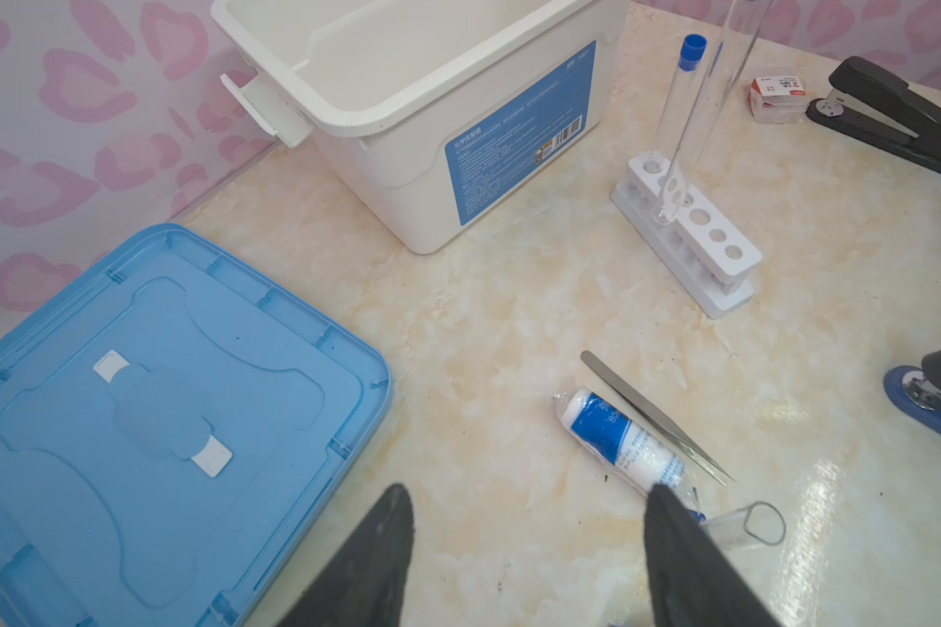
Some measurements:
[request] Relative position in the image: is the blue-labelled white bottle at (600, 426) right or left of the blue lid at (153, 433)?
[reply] right
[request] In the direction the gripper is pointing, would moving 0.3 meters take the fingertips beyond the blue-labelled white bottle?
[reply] yes
